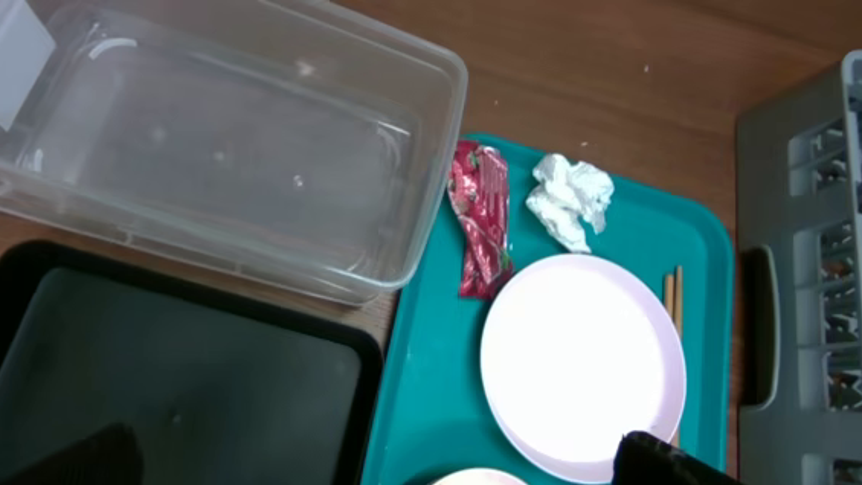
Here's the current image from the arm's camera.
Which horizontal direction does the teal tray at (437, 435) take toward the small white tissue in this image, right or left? right
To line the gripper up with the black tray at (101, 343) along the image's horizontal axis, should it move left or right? left
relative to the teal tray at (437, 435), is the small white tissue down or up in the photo up
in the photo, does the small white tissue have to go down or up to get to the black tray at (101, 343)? down
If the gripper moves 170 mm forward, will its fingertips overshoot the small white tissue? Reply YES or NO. NO
